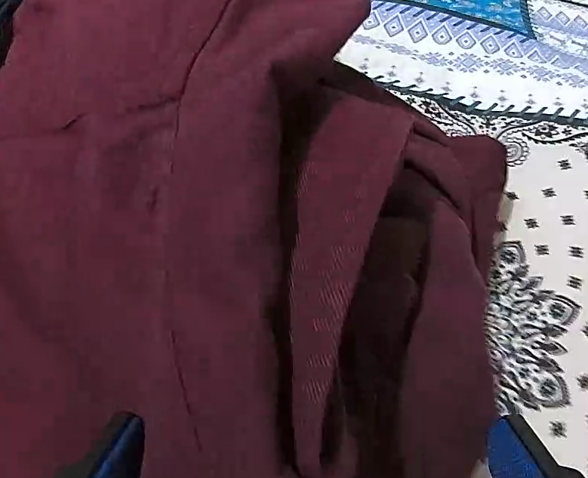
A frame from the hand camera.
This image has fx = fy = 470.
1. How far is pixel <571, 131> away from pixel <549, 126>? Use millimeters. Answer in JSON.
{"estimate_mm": 13}
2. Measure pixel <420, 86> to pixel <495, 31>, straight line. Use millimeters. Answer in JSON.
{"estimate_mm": 108}
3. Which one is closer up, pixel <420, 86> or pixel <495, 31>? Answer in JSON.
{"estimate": "pixel <420, 86>"}
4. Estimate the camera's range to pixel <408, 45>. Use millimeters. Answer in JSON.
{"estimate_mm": 288}
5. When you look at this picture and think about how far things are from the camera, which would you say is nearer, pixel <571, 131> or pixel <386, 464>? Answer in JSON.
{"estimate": "pixel <386, 464>"}
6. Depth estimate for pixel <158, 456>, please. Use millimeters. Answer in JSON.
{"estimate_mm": 97}
